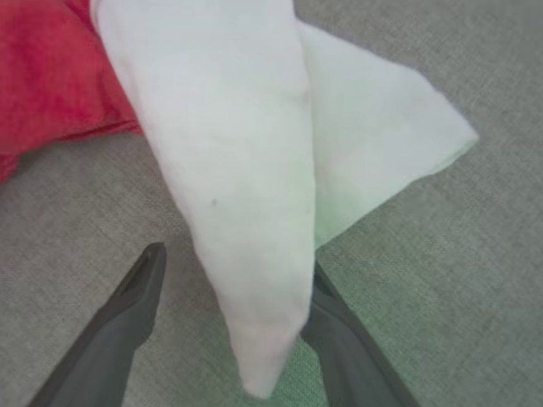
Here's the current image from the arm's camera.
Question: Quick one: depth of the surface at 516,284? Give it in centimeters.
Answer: About 13.9 centimeters.

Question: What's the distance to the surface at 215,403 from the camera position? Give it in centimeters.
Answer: 11.0 centimeters.

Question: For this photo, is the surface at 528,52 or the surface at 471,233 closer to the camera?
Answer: The surface at 471,233 is the nearer one.

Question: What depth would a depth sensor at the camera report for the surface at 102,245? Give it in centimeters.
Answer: About 10.8 centimeters from the camera.

